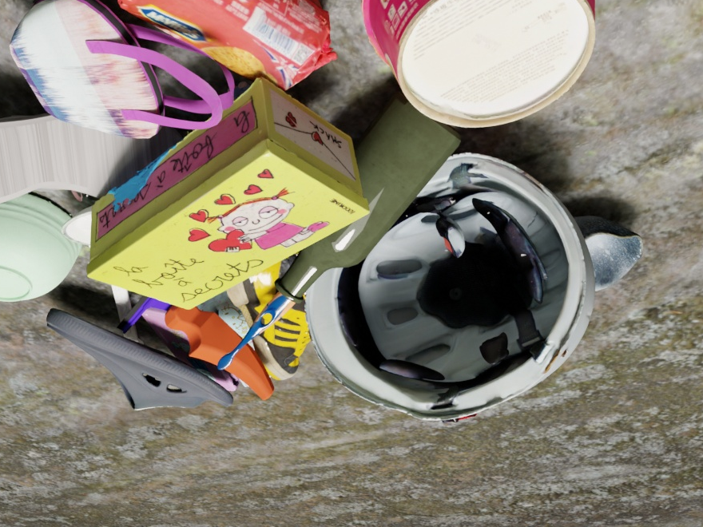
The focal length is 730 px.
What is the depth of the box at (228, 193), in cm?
61.5
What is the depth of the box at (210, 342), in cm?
96.9
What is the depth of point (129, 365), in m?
0.886
